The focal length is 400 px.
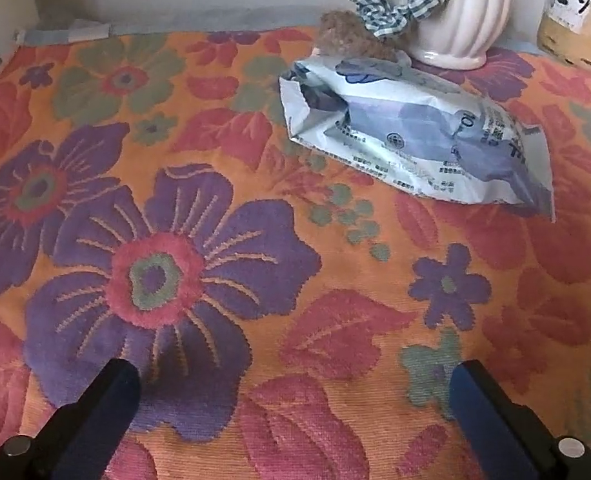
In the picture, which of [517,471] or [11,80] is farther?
[11,80]

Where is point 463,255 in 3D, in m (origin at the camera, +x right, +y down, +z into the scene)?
(0.063, 0.005, 0.140)

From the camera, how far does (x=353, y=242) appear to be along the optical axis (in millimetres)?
144

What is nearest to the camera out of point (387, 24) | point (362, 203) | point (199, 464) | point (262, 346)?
point (199, 464)

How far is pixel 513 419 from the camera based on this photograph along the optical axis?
75 millimetres

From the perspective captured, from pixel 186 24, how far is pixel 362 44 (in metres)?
0.160

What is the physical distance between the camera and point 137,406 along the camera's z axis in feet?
0.336

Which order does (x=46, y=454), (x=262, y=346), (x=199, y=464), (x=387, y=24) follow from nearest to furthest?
(x=46, y=454)
(x=199, y=464)
(x=262, y=346)
(x=387, y=24)

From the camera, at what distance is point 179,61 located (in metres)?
0.233

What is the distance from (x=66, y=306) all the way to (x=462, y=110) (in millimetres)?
161

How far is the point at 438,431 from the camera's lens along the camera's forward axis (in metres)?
0.101

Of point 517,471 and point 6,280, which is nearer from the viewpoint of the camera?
point 517,471

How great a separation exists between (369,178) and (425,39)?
0.395ft

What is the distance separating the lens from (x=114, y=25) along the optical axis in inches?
10.36

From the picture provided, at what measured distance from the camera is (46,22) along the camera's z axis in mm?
266

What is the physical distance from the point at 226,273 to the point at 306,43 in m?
0.182

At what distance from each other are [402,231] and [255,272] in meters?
0.057

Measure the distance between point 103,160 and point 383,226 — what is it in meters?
0.135

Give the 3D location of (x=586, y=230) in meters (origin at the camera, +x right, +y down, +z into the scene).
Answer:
(0.134, -0.005, 0.147)

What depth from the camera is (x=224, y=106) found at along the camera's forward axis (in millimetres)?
199

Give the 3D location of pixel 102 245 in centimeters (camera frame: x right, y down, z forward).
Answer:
(-7.6, 0.2, 14.4)

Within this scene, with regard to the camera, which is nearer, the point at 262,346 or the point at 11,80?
the point at 262,346

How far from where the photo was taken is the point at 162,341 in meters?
0.119
